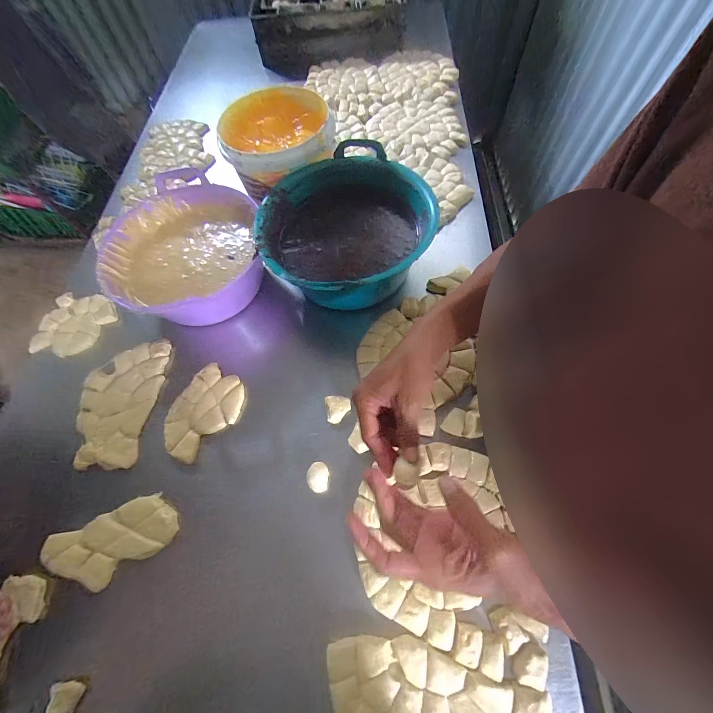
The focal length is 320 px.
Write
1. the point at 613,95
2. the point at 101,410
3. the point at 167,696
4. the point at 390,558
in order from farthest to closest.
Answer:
the point at 613,95 → the point at 101,410 → the point at 167,696 → the point at 390,558

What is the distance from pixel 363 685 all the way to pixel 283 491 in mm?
247

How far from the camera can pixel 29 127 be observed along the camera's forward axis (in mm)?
1576

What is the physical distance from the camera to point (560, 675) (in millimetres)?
386

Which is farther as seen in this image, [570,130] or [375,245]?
[570,130]

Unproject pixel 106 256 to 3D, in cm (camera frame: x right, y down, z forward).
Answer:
(-43.8, -17.6, 56.5)

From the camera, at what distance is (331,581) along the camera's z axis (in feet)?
1.484

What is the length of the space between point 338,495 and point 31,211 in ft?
8.265

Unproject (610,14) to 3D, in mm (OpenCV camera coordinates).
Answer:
(750, -1008, 950)

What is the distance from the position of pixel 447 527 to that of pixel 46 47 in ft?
5.548

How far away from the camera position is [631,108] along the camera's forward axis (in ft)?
2.997

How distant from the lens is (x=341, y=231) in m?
0.598

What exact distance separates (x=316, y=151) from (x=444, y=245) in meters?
0.317

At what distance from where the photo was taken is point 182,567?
1.847ft

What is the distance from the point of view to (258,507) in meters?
0.494

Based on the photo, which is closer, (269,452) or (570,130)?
(269,452)

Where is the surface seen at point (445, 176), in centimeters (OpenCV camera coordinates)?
(20.2, -41.0, 73.3)

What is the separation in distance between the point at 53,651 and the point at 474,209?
41.17 inches

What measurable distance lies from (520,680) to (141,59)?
2.505 m

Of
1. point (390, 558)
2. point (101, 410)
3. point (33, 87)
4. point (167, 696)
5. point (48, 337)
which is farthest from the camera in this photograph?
point (33, 87)

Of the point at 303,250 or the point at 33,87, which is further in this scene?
the point at 33,87

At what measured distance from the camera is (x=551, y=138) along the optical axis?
1347mm

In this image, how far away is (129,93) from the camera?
175.5cm
